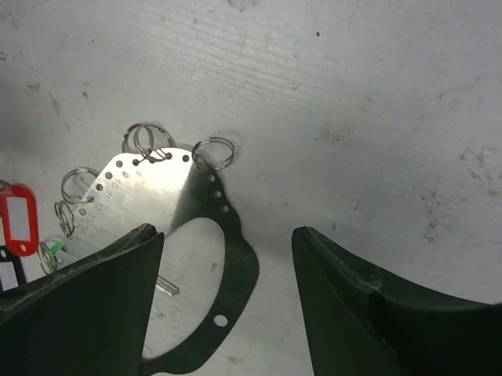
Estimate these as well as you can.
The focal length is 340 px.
- the red-tagged key long side (centimetres): 4.9
- estimated depth of the red-tagged key (centimetres): 21.7
